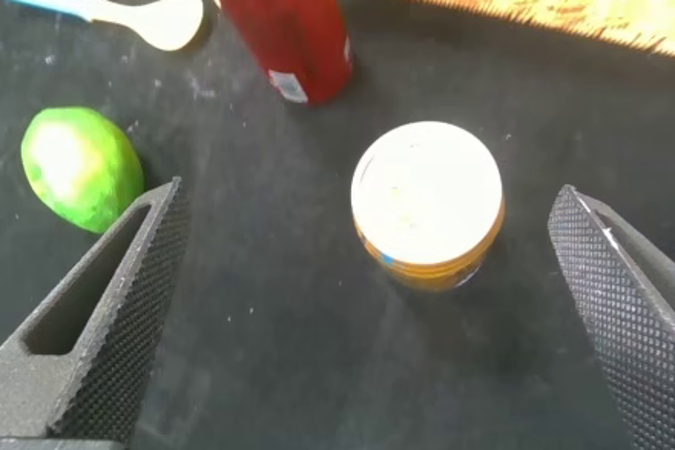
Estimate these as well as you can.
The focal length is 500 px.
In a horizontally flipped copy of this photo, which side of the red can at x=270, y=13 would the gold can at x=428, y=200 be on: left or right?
left
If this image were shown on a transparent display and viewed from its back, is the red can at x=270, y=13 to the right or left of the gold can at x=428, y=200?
right
